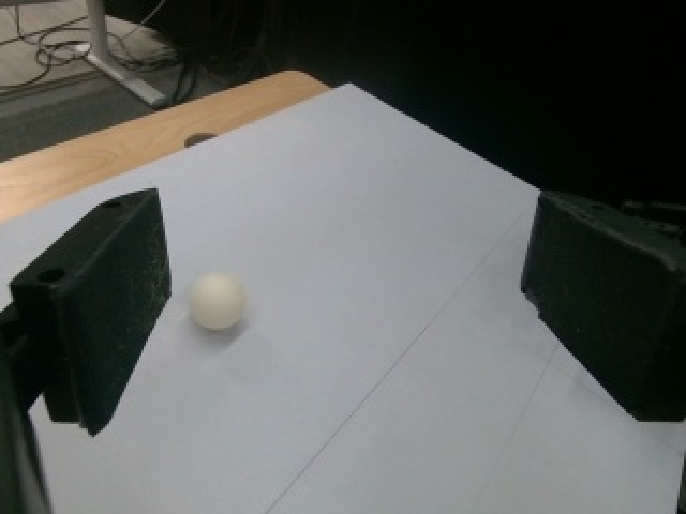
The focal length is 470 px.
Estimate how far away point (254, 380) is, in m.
0.316
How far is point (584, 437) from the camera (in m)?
0.338
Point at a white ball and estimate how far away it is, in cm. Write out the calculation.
Position in the image: (217, 292)
Edges: (189, 300), (245, 300)
Size in pixels = 245 − 189 = 56 px
True size ≈ 3.8 cm
Distance = focal length × true size ÷ size in pixels = 470 × 3.8 ÷ 56 = 31.9 cm
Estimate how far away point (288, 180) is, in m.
0.481
